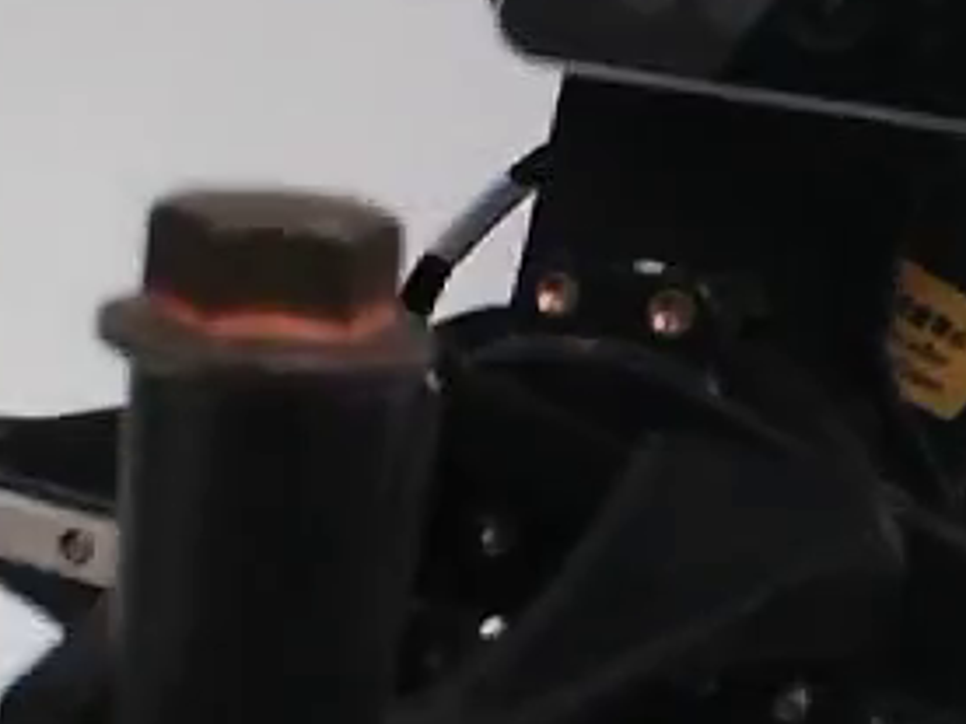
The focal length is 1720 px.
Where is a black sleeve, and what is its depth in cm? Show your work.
Position in the image: (267, 673)
Edge pixels: (112, 702), (385, 698)
Size in pixels = √((385 - 112)² + (702 - 698)²) = 273 px
Physical size ≈ 1.8 cm
Distance from the camera = focal length × physical size / size in pixels = 1720 × 1.8 / 273 = 11.3 cm
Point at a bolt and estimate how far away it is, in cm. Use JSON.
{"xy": [260, 306], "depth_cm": 10.5}
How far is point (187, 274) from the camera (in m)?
0.106
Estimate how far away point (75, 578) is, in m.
0.203
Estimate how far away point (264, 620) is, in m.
0.108
